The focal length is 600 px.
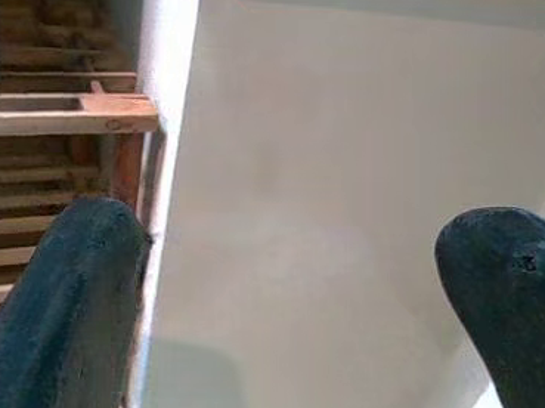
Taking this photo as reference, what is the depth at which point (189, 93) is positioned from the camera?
382 millimetres

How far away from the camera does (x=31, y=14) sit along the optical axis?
0.523 m

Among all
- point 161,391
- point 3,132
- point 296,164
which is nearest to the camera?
point 3,132

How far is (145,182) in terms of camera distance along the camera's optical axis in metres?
0.442

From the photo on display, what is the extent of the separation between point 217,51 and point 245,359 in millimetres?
346

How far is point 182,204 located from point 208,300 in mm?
118

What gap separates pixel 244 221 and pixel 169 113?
11.1cm

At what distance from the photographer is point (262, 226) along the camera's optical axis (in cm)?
48.4

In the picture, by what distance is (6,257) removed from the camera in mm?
531

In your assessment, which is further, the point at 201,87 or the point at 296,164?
the point at 296,164

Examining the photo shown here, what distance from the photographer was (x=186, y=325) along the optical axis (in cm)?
53.1

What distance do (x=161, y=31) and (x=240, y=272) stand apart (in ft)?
0.692

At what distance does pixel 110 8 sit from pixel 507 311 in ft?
1.641

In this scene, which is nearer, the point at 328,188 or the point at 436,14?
the point at 436,14

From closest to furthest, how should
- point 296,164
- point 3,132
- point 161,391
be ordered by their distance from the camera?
1. point 3,132
2. point 296,164
3. point 161,391

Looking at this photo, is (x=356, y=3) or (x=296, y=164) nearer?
(x=356, y=3)

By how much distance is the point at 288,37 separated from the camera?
38.2 centimetres

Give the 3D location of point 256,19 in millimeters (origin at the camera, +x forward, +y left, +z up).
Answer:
(367, 10, 114)

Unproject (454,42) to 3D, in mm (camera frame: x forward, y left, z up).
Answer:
(438, -133, 119)

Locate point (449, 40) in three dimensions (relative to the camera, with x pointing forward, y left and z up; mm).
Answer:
(435, -129, 119)

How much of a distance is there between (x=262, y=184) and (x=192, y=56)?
0.123 metres

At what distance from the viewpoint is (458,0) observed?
41.3cm

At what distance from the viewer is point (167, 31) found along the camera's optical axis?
1.302 feet
